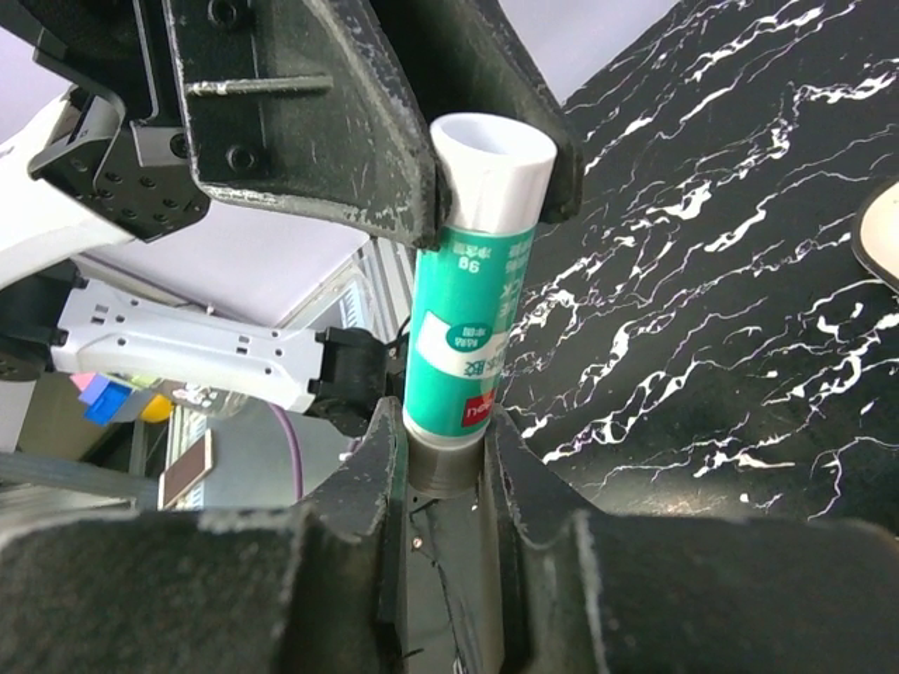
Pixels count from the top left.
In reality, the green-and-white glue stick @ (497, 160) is 1.8cm wide.
